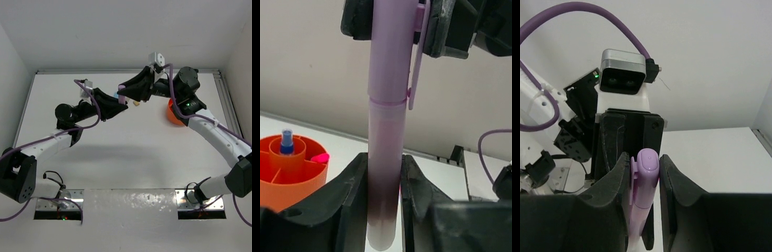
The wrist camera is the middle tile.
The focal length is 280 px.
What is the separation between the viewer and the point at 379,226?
13.5cm

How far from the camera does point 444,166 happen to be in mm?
761

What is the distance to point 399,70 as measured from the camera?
97 mm

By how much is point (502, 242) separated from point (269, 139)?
22.05 inches

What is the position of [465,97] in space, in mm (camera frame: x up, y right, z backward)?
(79, 221, -781)

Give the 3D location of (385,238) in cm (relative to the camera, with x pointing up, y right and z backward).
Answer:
(-5.6, 0.0, -14.0)

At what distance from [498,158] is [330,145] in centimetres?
50.5

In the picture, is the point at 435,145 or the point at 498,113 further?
the point at 435,145

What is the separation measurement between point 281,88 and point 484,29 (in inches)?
28.28

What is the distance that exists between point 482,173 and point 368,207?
692 mm

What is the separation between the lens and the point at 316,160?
0.518 meters

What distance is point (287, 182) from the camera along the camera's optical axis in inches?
19.98

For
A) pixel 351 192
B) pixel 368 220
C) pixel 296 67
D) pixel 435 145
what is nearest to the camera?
pixel 351 192

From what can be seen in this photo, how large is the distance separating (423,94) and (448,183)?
255 millimetres

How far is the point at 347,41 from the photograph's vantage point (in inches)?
29.59

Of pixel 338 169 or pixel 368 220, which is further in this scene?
pixel 338 169

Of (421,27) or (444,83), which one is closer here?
(421,27)

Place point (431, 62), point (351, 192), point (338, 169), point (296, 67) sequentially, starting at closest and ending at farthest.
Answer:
1. point (351, 192)
2. point (338, 169)
3. point (431, 62)
4. point (296, 67)

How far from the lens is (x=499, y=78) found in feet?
2.436

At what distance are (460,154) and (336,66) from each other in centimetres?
44.6

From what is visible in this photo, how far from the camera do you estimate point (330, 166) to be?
2.182ft

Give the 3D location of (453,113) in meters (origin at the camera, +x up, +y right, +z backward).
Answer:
(0.036, 0.195, -0.808)

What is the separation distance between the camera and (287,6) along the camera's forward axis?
72.9 cm
